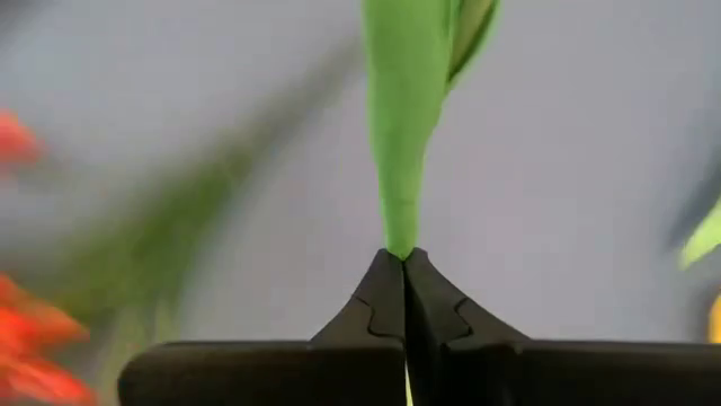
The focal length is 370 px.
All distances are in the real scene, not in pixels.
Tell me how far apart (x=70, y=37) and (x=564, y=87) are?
0.273m

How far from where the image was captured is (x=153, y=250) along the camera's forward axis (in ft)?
0.642

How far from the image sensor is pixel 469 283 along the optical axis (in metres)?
0.195

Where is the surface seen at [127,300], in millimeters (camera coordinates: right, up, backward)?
(-129, -52, -196)

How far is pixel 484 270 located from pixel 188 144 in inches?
6.83

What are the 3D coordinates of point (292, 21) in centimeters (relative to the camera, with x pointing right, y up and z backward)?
(-4.0, 9.9, -19.8)

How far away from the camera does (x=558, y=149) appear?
0.642 feet

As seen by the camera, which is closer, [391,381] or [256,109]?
[391,381]

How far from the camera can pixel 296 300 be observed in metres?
0.195

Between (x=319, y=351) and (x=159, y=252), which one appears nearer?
(x=319, y=351)

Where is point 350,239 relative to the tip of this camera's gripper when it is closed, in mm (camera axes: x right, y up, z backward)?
(-19, 0, -87)

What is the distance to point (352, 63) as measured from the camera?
0.648 feet

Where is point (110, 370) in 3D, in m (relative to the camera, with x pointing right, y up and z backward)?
(-0.138, -0.090, -0.195)

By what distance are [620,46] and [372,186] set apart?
0.154 metres

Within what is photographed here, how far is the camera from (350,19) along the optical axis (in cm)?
19.8

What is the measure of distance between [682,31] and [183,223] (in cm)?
28.9

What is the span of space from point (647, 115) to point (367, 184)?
0.510 ft

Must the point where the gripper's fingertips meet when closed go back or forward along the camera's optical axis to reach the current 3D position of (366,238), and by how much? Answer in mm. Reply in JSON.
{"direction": "forward", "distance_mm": 87}

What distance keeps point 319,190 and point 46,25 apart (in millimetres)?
178

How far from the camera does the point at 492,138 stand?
196 millimetres

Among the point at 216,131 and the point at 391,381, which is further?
the point at 216,131

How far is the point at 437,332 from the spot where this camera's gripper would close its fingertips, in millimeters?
46

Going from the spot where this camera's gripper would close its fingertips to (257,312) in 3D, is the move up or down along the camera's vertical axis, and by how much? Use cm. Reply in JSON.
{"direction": "down", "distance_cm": 4.0}

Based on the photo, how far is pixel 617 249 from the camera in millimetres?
194

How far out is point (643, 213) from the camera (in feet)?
0.638
